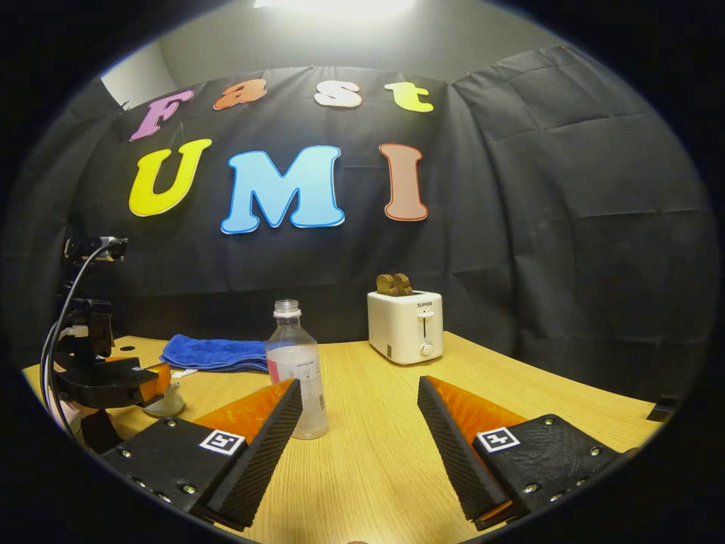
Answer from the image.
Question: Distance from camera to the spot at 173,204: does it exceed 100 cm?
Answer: no

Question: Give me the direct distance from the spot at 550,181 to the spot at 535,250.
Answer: 24 cm

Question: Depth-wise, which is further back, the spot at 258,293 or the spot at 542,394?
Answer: the spot at 258,293

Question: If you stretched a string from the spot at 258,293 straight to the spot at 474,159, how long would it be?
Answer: 84 cm

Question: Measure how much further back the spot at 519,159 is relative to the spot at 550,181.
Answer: 8 cm

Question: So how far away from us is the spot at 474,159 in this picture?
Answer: 70 cm

